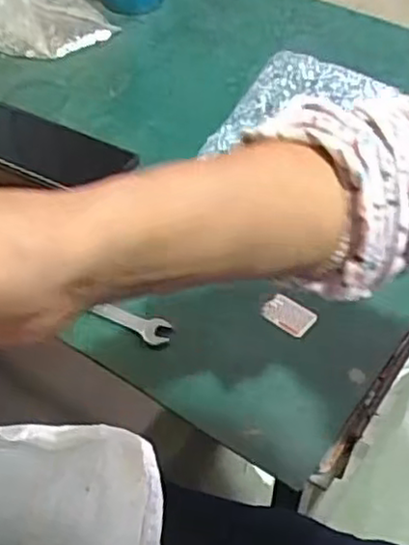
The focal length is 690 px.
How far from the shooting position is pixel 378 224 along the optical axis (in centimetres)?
31.1

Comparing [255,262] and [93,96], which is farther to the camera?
[93,96]

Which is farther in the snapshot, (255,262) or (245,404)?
(245,404)

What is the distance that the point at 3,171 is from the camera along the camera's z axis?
0.587 meters

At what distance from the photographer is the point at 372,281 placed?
34.5cm

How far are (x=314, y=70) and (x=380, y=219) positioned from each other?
0.421 metres

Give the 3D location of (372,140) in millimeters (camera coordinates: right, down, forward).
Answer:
(72, -56, 307)

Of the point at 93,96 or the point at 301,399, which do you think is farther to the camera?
the point at 93,96

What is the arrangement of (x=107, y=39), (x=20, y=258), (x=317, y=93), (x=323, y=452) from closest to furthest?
1. (x=20, y=258)
2. (x=323, y=452)
3. (x=317, y=93)
4. (x=107, y=39)

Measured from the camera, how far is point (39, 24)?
754mm

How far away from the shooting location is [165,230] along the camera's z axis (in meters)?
0.266

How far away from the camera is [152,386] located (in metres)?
0.516

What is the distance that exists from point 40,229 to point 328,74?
516 mm

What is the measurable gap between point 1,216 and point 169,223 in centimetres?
6.3

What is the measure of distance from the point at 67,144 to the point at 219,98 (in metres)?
0.232

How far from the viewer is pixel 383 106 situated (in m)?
0.326

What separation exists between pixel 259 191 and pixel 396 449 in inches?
43.81

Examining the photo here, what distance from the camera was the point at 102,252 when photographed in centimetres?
25.3

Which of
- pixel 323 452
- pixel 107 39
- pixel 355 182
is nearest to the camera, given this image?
pixel 355 182

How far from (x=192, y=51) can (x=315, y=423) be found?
0.478 m

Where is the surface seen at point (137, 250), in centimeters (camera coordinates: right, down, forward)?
(-2.5, -0.8, 26.3)

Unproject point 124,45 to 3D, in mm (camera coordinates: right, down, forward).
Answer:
(-87, -244, 779)

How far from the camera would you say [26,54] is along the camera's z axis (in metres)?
0.752
